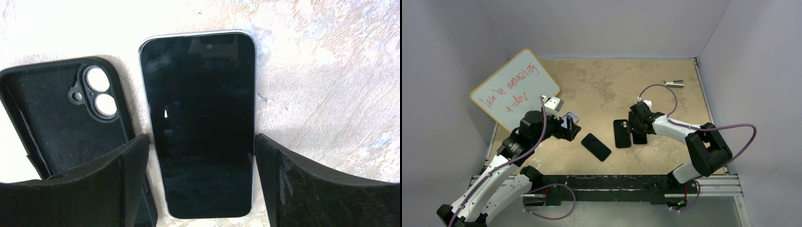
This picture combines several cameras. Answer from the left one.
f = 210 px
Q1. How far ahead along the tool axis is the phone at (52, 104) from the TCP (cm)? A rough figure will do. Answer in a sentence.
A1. The forward offset of the phone at (52, 104) from the gripper's fingertips along the gripper's axis is 1 cm.

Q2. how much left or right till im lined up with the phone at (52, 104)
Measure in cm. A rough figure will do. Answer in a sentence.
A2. To line the gripper up with the phone at (52, 104), it needs to move 10 cm left.

